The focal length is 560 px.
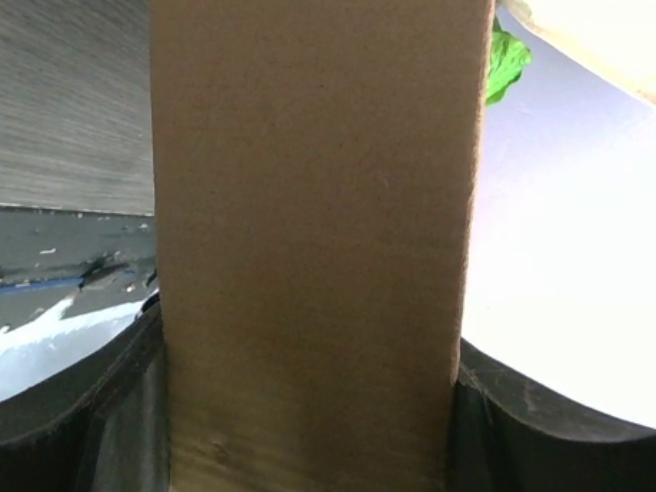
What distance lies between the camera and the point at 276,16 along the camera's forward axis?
0.286 ft

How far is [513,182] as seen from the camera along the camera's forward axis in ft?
2.75

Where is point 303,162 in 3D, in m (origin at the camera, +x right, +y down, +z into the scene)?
(-0.004, -0.014, 0.092)

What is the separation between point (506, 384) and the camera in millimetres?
88

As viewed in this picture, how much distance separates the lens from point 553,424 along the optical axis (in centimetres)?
6.7

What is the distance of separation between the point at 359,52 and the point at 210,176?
0.110 ft

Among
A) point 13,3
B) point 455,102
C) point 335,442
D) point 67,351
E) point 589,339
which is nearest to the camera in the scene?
point 455,102

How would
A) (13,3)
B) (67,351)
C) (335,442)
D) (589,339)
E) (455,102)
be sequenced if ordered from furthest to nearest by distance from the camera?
(589,339)
(67,351)
(13,3)
(335,442)
(455,102)

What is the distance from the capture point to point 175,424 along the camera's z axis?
117 mm

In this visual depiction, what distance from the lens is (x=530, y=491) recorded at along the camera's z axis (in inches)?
2.44

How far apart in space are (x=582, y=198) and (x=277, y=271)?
0.82 meters

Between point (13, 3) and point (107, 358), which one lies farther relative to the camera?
point (13, 3)

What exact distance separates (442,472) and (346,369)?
0.078 feet

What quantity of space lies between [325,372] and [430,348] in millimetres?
20

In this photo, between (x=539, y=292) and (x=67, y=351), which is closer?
(x=67, y=351)

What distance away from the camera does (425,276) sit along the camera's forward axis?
9.0 centimetres

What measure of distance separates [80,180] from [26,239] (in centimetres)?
4.4

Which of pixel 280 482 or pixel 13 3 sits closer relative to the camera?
pixel 280 482

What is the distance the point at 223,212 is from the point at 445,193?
0.128 ft

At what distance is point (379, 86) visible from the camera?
0.278 ft

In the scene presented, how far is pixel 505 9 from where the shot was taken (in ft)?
2.25

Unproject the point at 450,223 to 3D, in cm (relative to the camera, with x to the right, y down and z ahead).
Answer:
(1.9, -0.3, 8.6)

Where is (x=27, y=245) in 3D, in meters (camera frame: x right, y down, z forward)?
(-0.164, 0.000, 0.299)
